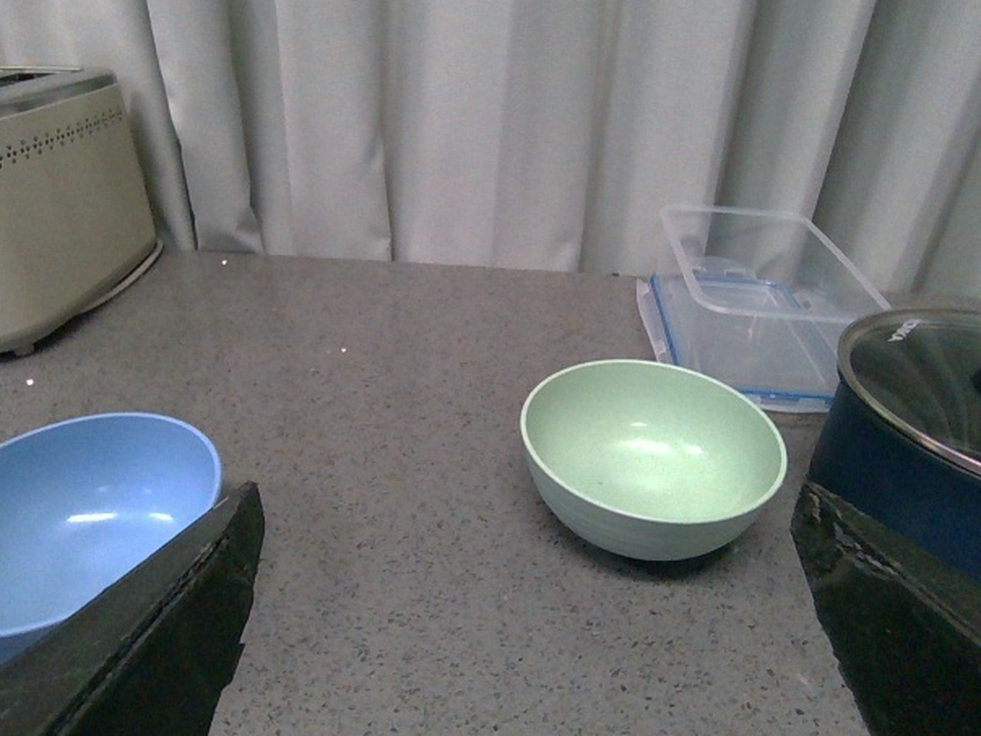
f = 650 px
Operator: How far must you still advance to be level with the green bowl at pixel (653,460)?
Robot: 233mm
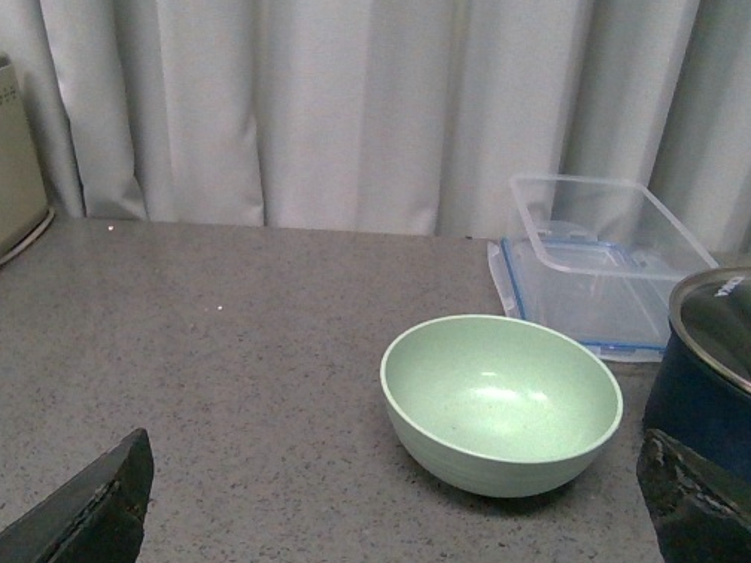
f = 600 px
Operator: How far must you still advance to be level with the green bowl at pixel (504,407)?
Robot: 236mm
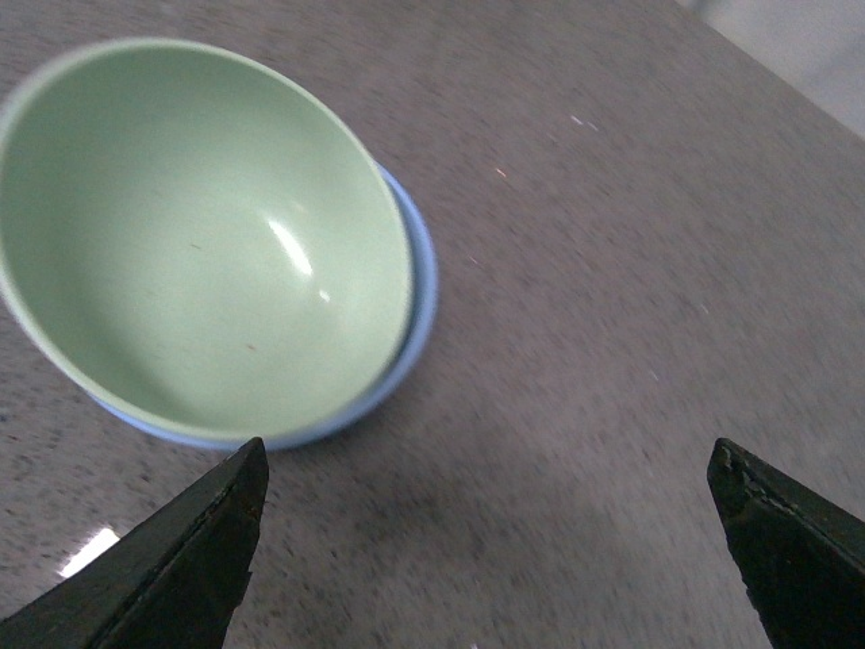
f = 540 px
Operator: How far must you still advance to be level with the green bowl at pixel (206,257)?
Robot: 139mm
